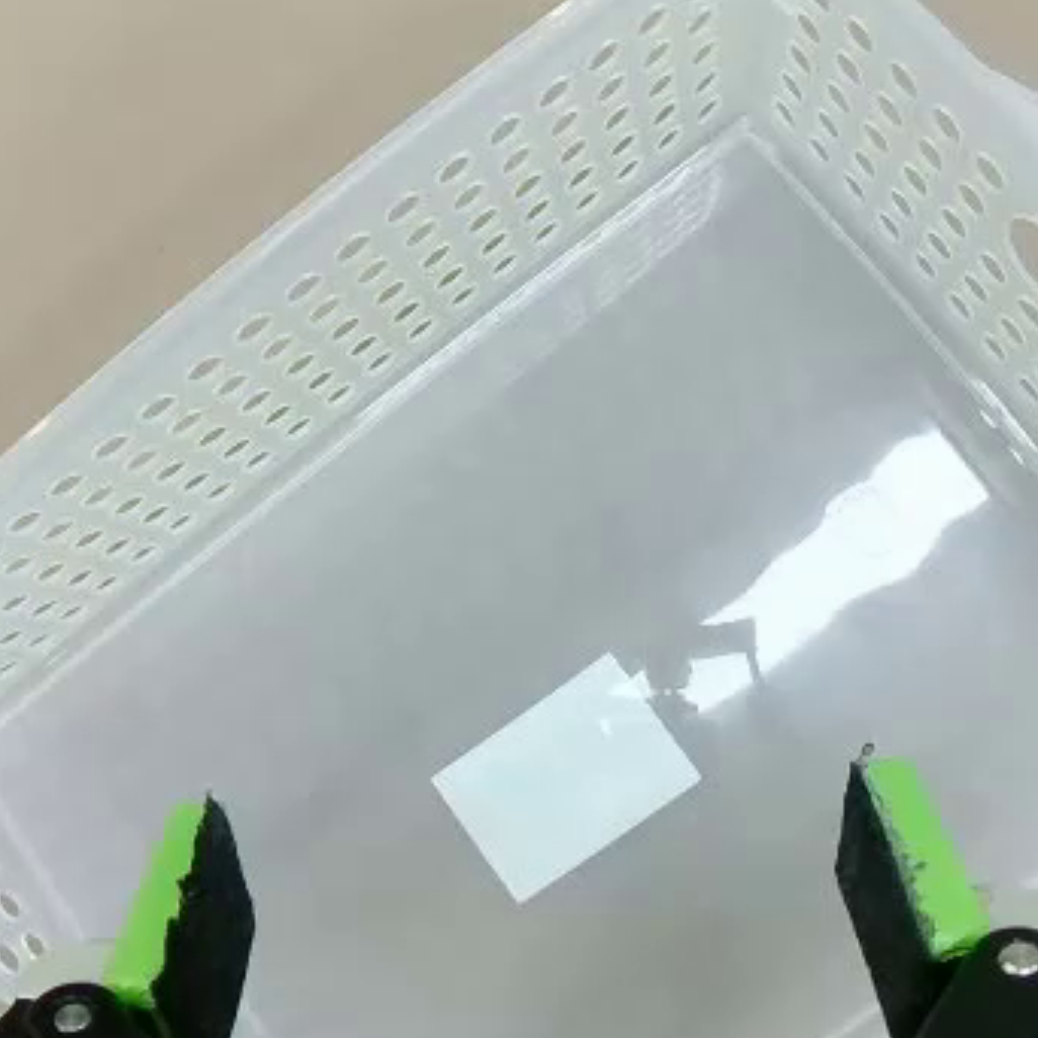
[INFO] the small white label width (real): 3.5 cm
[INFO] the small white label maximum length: 5.1 cm
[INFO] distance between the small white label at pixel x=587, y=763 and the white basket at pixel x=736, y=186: 13.9 cm
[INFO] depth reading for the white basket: 25.2 cm
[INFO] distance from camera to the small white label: 24.0 cm
